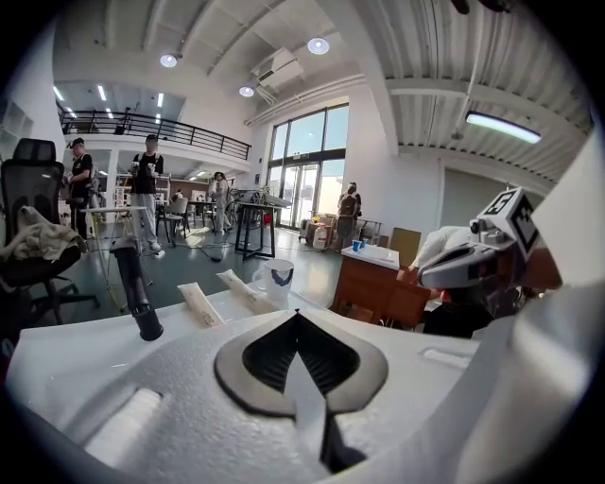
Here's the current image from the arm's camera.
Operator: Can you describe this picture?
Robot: A fisheye view from a gripper over a white surface shows a bright, high-ceilinged room with several people standing around, tables, large windows and an upper-level railing.
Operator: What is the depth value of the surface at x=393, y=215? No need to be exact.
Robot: 2.8 m
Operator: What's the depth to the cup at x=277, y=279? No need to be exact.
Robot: 0.3 m
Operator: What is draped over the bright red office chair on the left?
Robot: The chair is black; a light-coloured cloth or garment is on it.
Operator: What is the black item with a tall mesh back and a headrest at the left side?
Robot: An office chair.
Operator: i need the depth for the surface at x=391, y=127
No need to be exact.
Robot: 1.7 m
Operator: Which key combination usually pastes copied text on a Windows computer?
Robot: Ctrl+V.
